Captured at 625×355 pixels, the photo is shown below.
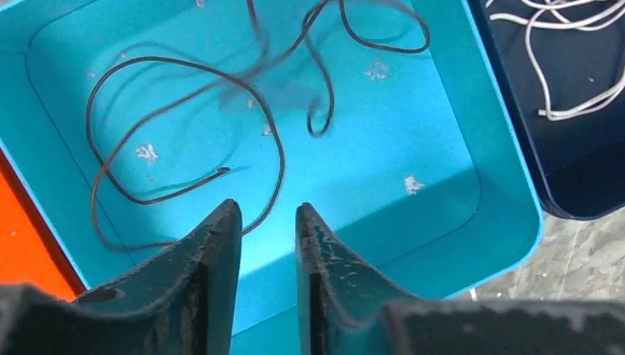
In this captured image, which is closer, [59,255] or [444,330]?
[444,330]

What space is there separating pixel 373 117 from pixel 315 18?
5.7 cm

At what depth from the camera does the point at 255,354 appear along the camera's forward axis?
0.745 ft

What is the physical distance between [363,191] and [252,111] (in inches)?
2.81

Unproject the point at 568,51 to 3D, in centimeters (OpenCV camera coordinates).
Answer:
(13.3, -6.6, 24.5)

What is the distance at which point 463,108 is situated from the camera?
227mm

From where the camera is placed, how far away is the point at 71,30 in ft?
0.69

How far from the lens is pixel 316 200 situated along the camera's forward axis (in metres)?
0.24

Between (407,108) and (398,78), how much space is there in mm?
16

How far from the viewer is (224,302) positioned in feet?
0.40

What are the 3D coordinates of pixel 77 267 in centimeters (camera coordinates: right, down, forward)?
(-9.4, 3.6, 18.1)

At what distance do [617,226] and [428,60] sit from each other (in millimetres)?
151

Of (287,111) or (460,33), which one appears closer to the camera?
(460,33)

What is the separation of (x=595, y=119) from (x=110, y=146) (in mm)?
254

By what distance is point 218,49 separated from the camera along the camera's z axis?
221 millimetres

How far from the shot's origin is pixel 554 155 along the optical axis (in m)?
0.26

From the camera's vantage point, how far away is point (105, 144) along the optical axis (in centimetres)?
22.3

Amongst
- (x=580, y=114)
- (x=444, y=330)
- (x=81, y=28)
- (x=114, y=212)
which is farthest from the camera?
(x=580, y=114)

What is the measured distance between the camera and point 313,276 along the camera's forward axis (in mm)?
88

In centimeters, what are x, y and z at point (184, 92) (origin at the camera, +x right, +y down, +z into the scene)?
(-6.3, -4.2, 22.3)

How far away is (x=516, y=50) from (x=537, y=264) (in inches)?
4.83

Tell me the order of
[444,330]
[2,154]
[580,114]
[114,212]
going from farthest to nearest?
1. [580,114]
2. [114,212]
3. [2,154]
4. [444,330]

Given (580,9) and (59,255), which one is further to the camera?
(580,9)
